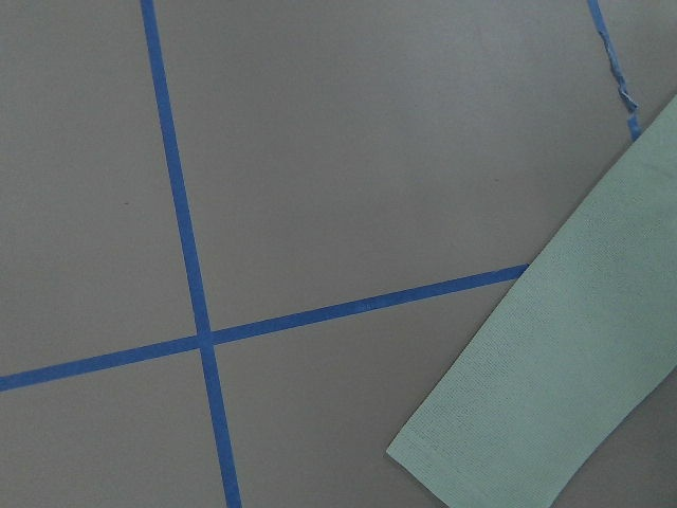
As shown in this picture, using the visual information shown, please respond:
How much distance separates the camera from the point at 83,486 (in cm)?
33.6

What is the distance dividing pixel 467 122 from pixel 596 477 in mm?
304

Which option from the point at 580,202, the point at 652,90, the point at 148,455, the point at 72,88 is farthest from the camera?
the point at 652,90

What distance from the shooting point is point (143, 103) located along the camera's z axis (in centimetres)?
38.9

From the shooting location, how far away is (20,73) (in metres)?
0.381

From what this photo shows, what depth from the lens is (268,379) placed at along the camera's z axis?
364mm

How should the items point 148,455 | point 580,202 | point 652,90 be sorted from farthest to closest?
point 652,90, point 580,202, point 148,455

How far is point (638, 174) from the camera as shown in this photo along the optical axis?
0.432 metres

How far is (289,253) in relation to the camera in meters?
0.382

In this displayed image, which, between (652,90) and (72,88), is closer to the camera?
(72,88)

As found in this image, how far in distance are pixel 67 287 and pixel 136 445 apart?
12.4 cm

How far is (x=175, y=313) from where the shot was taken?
364 millimetres

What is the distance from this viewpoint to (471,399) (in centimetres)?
37.9

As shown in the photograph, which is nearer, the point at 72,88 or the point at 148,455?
the point at 148,455

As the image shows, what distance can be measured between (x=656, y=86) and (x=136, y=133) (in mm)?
461

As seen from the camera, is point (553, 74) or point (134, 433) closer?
point (134, 433)

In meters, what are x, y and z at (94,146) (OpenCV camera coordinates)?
(-0.188, -0.085, 0.378)

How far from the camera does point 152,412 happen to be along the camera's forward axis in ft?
1.148

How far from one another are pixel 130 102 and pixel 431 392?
12.83 inches

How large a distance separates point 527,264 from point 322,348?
18.3cm

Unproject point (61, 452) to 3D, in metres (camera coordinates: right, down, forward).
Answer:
(-0.191, 0.135, 0.338)

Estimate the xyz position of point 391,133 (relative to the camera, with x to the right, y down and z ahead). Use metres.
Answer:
(0.044, -0.103, 0.411)

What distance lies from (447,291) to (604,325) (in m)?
0.135
